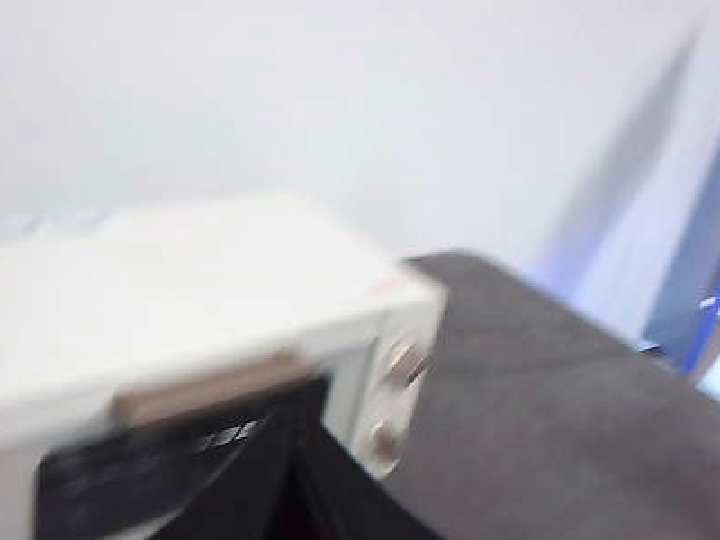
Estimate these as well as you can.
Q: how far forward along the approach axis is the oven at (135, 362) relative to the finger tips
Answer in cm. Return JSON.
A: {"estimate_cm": 32.4}
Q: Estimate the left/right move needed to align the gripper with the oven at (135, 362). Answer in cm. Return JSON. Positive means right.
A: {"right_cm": -9.2}
